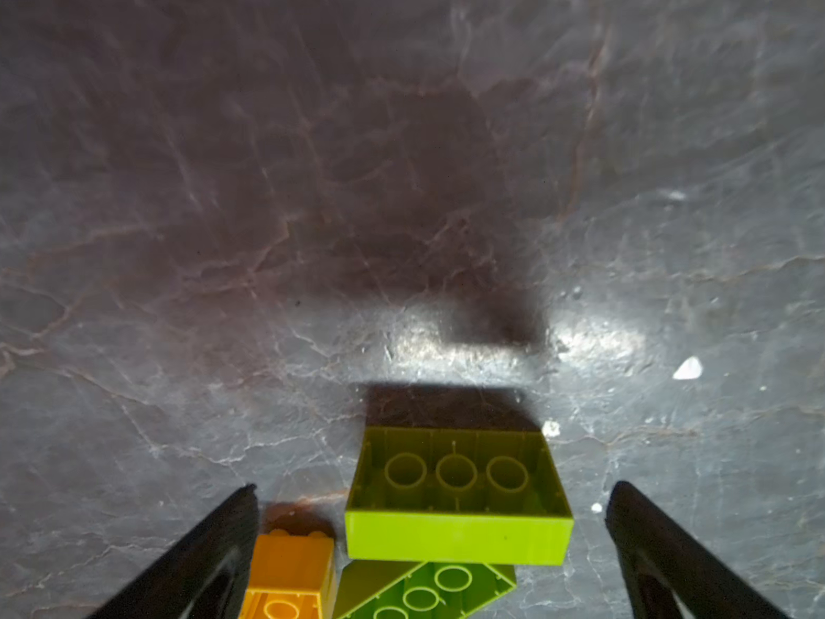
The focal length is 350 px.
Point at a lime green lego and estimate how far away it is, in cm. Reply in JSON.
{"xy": [456, 495], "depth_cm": 10.6}
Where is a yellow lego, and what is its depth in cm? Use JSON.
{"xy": [292, 569], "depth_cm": 13.1}
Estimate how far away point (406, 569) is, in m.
0.124
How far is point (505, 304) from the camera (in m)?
0.108
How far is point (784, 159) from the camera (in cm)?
9.2
